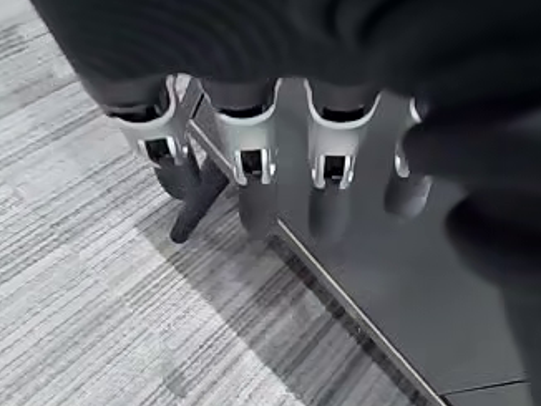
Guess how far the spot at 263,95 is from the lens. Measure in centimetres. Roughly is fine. About 13 cm
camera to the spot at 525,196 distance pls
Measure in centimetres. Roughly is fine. About 6 cm
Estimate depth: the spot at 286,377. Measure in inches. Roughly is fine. About 27 in
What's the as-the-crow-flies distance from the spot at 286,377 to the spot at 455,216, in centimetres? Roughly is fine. About 66 cm
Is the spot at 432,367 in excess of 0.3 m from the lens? Yes
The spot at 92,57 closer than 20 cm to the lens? Yes
